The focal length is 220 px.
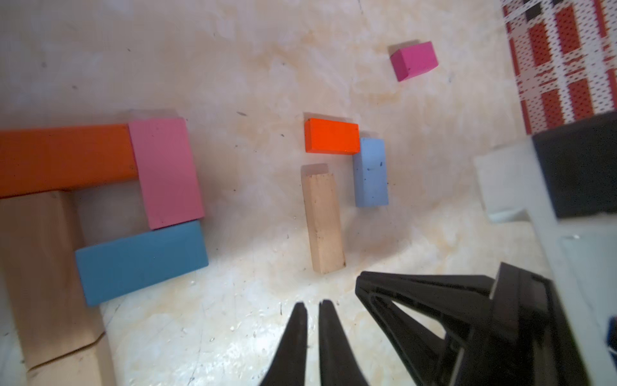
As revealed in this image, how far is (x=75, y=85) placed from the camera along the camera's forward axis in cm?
12.4

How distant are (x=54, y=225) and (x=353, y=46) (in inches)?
10.12

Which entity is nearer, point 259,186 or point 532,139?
point 532,139

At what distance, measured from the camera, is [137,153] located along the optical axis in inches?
4.83

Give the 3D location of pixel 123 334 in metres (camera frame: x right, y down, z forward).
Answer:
(-0.109, 0.078, 0.126)

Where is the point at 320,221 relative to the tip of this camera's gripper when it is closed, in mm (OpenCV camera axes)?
(7, -28, 78)

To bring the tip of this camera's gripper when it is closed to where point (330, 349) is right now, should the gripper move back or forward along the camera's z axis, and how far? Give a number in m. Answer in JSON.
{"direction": "back", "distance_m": 0.029}

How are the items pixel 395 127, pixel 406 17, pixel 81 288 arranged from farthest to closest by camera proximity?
1. pixel 406 17
2. pixel 395 127
3. pixel 81 288

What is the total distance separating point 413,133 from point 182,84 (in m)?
0.233

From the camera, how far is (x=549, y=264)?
0.076 metres

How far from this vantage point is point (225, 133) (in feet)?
0.522

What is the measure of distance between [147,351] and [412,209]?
250mm

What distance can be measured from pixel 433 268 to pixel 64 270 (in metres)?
0.304

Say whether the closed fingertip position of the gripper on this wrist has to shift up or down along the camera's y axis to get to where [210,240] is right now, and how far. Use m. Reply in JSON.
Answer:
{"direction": "up", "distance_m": 0.018}

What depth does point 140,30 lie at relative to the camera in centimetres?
14.0

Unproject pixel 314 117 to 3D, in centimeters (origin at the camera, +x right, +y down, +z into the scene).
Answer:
(0.2, -6.1, 19.4)

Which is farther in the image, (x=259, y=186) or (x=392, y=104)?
(x=392, y=104)

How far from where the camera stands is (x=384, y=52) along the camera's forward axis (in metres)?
0.241

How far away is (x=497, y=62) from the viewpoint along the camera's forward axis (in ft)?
1.194

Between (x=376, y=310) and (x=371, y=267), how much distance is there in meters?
0.067

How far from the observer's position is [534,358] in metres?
0.091

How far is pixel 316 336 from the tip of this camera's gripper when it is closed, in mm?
104

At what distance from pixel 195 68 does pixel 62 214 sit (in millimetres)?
111

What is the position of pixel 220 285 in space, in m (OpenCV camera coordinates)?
(-0.063, 0.061, 0.150)

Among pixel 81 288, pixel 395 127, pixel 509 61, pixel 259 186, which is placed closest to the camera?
pixel 81 288

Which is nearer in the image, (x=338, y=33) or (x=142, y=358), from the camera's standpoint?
(x=142, y=358)

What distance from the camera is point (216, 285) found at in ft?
0.489
